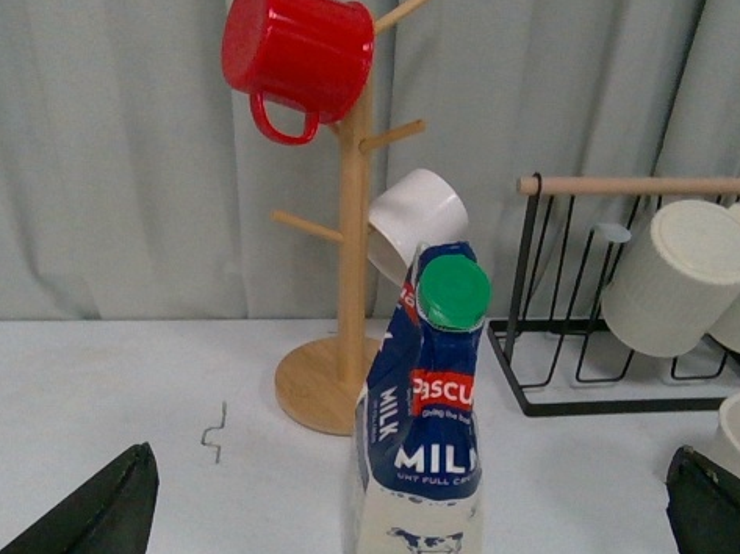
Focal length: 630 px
Q1. I need the approach-axis distance from the fingertips to the cup located at column 298, row 44. Answer in a sentence.
A1. The axial distance from the jaws to the cup located at column 298, row 44 is 299 millimeters.

Q2. For the hand to aim right at the cup located at column 298, row 44, up or down according to its camera? Answer in a sentence.
A2. The gripper, to aim squarely at the cup located at column 298, row 44, must move in the image up.

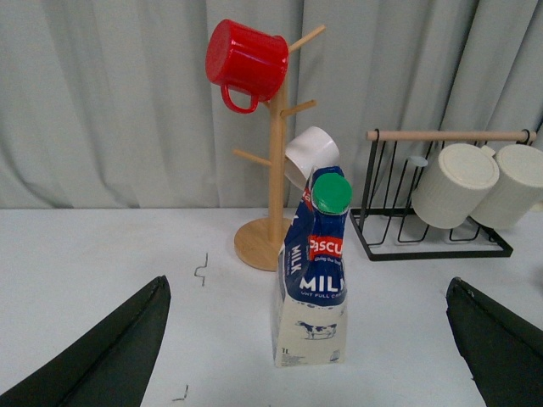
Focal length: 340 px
Q3. I need the approach-axis distance from the fingertips to the cup located at column 246, row 58. Answer in a sentence.
A3. The axial distance from the jaws to the cup located at column 246, row 58 is 298 millimeters.

Q4. For the hand to aim right at the cup located at column 246, row 58, up or down according to its camera? Answer in a sentence.
A4. The gripper, to aim squarely at the cup located at column 246, row 58, must move in the image up.

